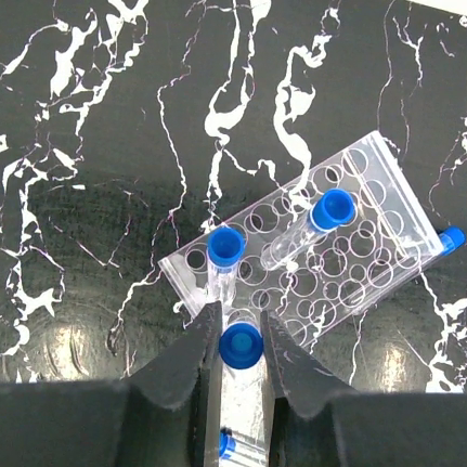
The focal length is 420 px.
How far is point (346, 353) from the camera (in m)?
0.254
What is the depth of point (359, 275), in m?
0.252
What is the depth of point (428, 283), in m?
0.265
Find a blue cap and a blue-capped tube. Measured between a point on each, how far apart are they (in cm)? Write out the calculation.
Blue cap: at (241, 341), depth ≈ 12.4 cm
Blue-capped tube: at (332, 211), depth ≈ 15.9 cm
Difference in the image plane ≈ 5.4 cm
Depth difference = 15.9 - 12.4 = 3.5 cm
Total distance = sqrt(difference in the image plane^2 + depth difference^2) = sqrt(5.4^2 + 3.5^2) = 6.4 cm
